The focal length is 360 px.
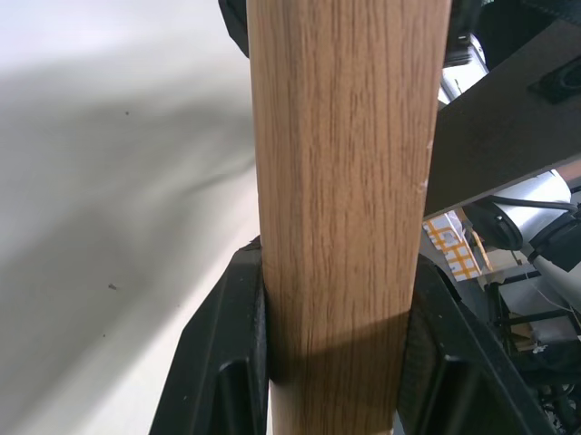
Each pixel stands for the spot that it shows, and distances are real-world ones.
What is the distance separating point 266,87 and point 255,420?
2.36 inches

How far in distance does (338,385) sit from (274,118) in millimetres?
55

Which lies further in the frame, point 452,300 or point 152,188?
point 152,188

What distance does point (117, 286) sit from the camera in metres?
0.18

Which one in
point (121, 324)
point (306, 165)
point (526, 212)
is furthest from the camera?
point (526, 212)

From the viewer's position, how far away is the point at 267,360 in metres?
0.08

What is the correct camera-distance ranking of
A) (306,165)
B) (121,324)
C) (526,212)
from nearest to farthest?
(306,165) < (121,324) < (526,212)

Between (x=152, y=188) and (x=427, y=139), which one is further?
(x=152, y=188)

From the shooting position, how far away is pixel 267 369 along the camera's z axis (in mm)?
77

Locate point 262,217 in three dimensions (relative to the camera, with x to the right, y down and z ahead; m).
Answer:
(-0.005, 0.000, 0.071)

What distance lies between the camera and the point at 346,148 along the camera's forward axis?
0.202ft

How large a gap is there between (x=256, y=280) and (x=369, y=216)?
0.03 m

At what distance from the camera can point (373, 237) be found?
6.5 cm

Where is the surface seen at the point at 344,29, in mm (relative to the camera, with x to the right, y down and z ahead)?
(9, -31, 57)

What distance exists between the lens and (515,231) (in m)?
0.28

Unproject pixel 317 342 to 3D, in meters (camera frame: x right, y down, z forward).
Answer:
(0.005, 0.024, 0.071)

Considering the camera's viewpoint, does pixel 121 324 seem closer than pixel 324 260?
No

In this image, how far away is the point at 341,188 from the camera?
0.207ft

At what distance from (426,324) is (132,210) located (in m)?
0.18

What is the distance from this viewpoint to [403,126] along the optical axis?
6.2 cm

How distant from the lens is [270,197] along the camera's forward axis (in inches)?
2.66

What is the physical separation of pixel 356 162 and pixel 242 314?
0.03 m

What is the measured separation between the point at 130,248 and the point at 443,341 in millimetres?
176
